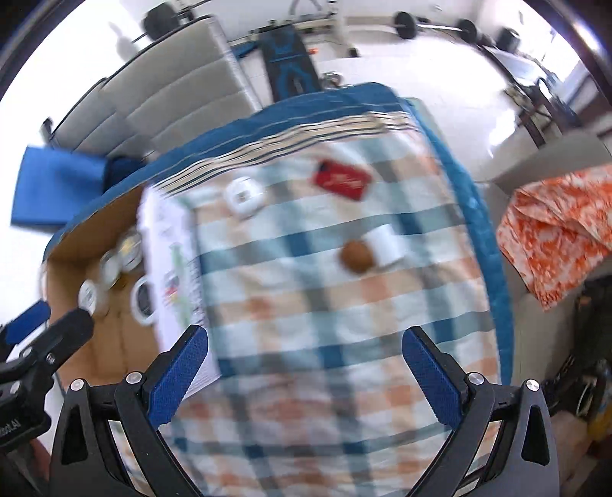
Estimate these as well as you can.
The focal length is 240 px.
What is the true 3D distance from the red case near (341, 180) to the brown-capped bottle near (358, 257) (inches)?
4.0 in.
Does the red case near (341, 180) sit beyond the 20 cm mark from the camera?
Yes.
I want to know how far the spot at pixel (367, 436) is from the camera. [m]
0.236 m.
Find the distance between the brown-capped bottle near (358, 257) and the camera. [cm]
25.4 cm.
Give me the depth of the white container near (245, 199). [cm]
28.9 cm.
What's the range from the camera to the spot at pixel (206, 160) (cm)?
31.3 cm.
